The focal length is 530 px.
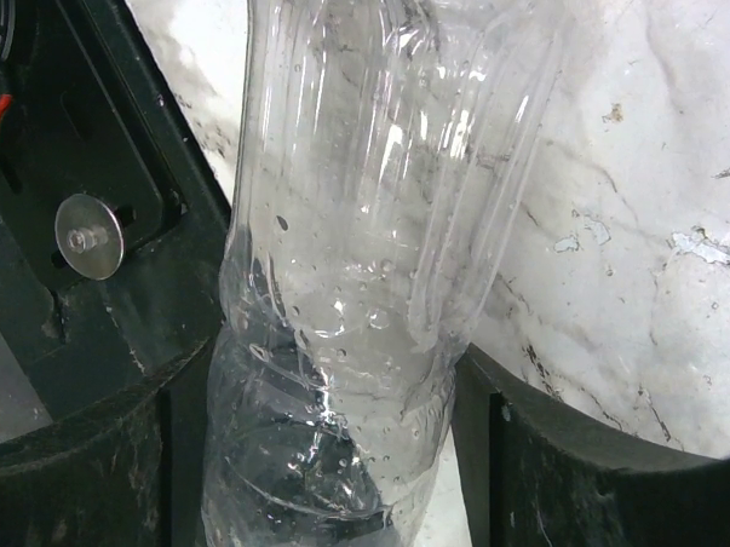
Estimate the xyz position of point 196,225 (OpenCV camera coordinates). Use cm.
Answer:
(-5.5, -1.6, 17.2)

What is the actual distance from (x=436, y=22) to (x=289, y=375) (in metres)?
0.103

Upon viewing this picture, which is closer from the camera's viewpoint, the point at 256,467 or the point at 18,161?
the point at 256,467

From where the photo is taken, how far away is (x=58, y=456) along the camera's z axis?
0.223 ft

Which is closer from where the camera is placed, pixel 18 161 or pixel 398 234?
pixel 398 234

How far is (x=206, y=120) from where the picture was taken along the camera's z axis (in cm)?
16.2

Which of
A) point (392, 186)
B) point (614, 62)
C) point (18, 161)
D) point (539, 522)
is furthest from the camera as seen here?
point (18, 161)

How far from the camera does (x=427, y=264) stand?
0.490 feet

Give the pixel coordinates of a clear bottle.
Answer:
(348, 230)

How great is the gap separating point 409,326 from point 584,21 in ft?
0.291

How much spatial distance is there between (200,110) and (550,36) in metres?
0.102

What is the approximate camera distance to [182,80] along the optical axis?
0.527 ft

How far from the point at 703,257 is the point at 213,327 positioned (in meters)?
0.146

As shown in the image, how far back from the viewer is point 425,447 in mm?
162

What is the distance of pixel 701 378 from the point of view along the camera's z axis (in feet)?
0.440

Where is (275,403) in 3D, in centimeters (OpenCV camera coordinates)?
(-2.7, 3.9, 15.4)

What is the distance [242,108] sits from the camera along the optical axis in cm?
15.6

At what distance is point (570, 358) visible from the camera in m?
0.144
